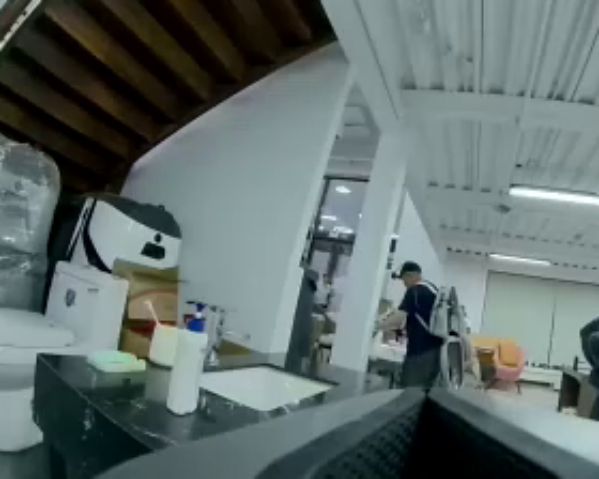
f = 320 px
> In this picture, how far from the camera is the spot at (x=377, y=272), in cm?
The spot at (x=377, y=272) sits about 243.4 centimeters away.
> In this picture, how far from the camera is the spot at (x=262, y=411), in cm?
The spot at (x=262, y=411) sits about 67.2 centimeters away.
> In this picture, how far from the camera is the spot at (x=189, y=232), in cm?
The spot at (x=189, y=232) sits about 218.4 centimeters away.
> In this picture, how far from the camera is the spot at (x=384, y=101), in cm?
The spot at (x=384, y=101) sits about 228.5 centimeters away.
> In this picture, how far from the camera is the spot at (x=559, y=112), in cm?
The spot at (x=559, y=112) sits about 175.4 centimeters away.
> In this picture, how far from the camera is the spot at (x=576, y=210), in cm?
The spot at (x=576, y=210) sits about 300.0 centimeters away.
